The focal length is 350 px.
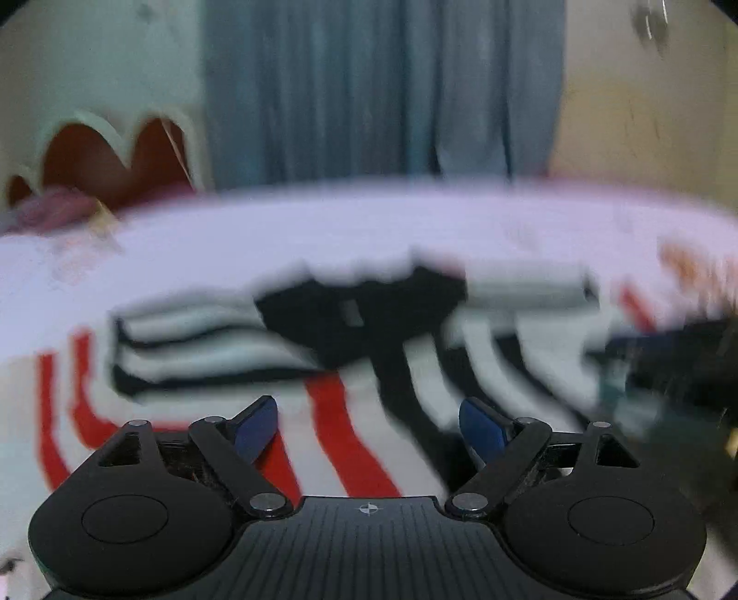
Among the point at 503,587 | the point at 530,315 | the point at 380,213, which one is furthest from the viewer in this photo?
the point at 380,213

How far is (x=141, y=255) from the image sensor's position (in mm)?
298

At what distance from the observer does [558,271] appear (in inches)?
10.54

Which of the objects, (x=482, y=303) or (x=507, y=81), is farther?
(x=507, y=81)

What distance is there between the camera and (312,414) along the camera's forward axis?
0.159m

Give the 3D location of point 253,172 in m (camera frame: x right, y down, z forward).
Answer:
(-0.522, -0.641, 1.354)

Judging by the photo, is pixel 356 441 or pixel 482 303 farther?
pixel 482 303

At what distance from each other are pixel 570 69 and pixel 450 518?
6.071 feet

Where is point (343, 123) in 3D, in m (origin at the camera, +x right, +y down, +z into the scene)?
(-0.118, -0.817, 1.266)

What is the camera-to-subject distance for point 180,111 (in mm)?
1165

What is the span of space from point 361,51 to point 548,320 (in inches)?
54.93

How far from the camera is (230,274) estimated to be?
0.857 feet

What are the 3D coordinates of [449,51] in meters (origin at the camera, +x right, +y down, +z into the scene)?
(0.312, -1.075, 1.041)

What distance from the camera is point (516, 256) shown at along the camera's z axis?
0.285 m

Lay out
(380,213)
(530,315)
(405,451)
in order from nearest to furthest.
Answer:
(405,451) → (530,315) → (380,213)

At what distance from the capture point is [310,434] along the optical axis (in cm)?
14.9

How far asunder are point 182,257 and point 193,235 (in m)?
0.049

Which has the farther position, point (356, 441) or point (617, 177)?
point (617, 177)

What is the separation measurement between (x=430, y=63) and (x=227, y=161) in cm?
96.7

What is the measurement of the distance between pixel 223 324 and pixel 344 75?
1361 mm

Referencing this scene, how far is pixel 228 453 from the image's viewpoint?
0.078 meters

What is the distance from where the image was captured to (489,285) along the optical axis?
0.245 meters

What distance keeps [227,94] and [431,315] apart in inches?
58.01
